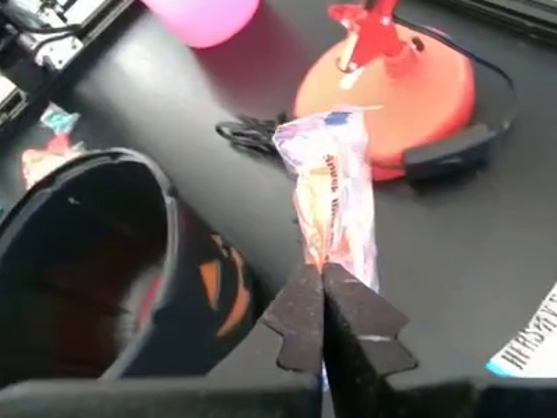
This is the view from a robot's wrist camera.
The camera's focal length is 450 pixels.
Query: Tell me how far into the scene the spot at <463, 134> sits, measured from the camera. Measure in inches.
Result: 12.1 in
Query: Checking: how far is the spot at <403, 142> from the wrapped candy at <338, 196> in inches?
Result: 8.8 in
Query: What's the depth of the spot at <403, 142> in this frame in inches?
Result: 13.0 in
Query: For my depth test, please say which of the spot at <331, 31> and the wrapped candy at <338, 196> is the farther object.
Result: the spot at <331, 31>
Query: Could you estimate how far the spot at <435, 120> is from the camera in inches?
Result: 12.9 in
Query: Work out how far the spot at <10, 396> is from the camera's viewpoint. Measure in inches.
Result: 1.4 in
